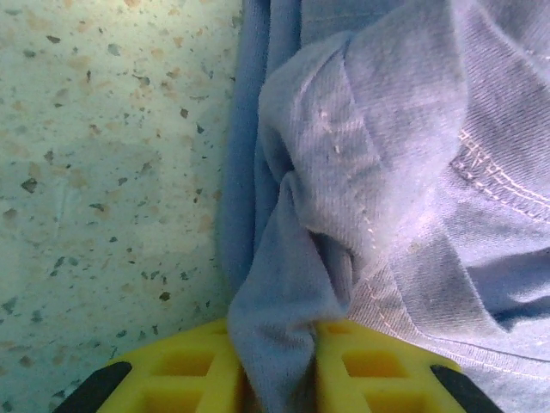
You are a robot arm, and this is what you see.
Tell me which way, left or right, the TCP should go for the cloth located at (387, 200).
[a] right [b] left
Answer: [a]
